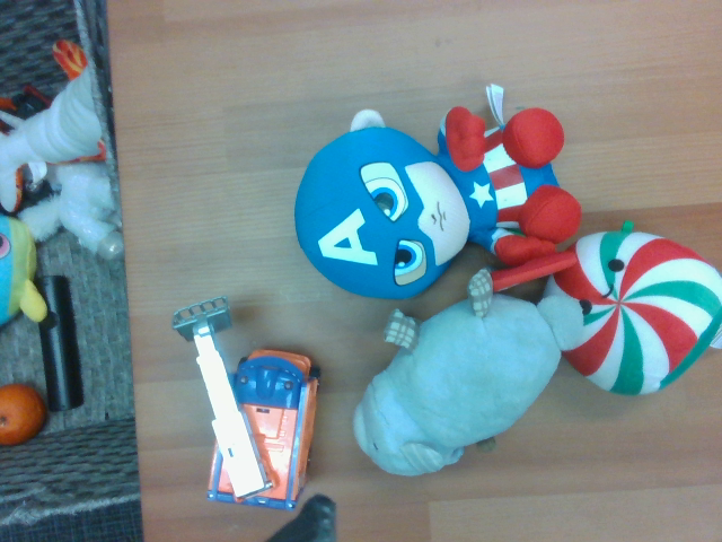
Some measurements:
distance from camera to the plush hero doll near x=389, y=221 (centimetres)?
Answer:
32.9
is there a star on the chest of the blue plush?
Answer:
Yes, there's a white star on its chest.
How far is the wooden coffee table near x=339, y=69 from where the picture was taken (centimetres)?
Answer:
40.7
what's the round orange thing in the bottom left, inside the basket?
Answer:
an orange fruit, looks like a mandarin
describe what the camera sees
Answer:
Several plush toys and a toy truck lie on a wooden surface, with a grey woven basket of other items along the left edge.
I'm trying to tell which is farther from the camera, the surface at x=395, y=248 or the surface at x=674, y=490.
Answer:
surface at x=674, y=490
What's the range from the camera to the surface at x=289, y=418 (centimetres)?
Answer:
35.4
